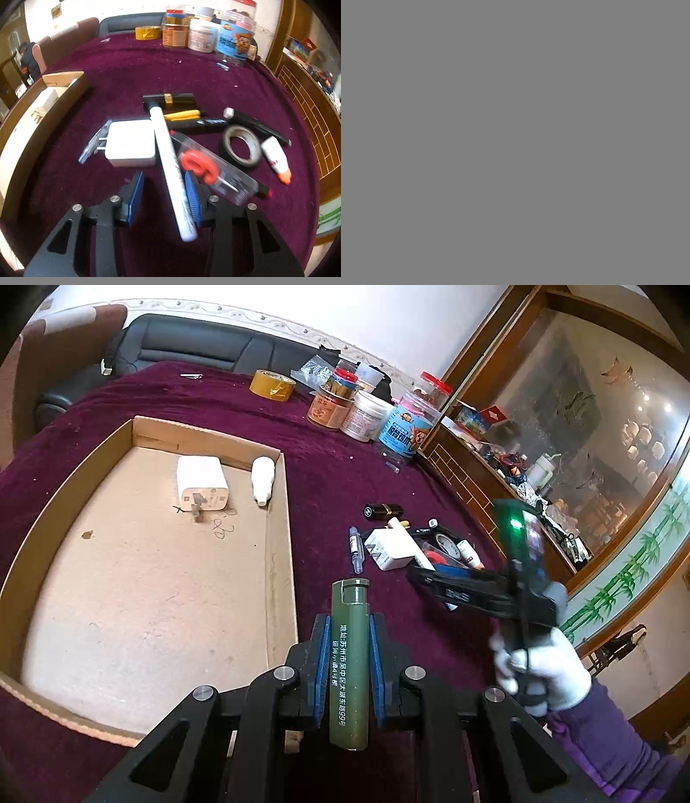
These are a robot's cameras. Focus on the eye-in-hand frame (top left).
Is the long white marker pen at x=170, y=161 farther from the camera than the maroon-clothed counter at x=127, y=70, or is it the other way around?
maroon-clothed counter
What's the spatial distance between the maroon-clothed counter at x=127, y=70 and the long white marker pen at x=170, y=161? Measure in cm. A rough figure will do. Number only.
23
